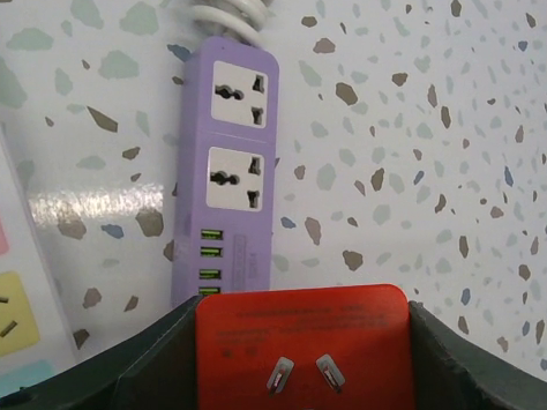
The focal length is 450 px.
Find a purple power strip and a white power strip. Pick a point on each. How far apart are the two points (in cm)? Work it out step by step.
Purple power strip: pixel (230, 91), depth ~ 25.8 cm
White power strip: pixel (13, 334), depth ~ 19.4 cm
Difference in the image plane ~ 14.9 cm
Depth difference = 25.8 - 19.4 = 6.4 cm
Total distance = sqrt(difference in the image plane**2 + depth difference**2) = sqrt(14.9**2 + 6.4**2) = 16.2 cm
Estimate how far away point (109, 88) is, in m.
0.251
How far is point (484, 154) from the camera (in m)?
0.441
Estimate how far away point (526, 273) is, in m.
0.469
